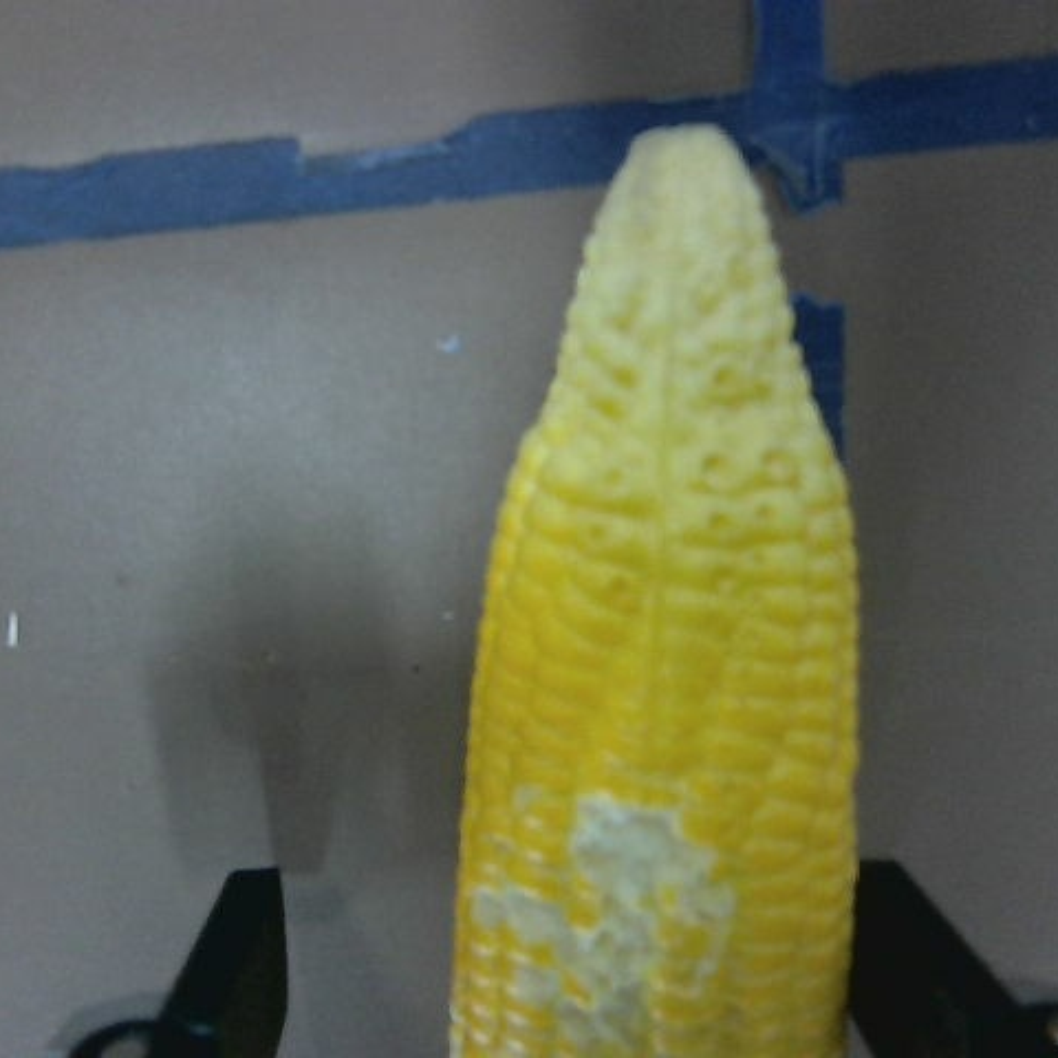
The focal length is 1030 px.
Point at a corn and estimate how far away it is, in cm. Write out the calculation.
Location: (655, 876)
Opposite edges: (487, 588), (857, 605)
Size in pixels = sqrt((857 - 487)^2 + (605 - 588)^2) = 370 px
Real size ≈ 4.0 cm
Distance from the camera = focal length * real size / size in pixels = 1030 * 4.0 / 370 = 11.1 cm
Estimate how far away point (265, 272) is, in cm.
12.7
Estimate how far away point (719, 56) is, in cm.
12.0
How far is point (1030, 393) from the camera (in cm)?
12.9
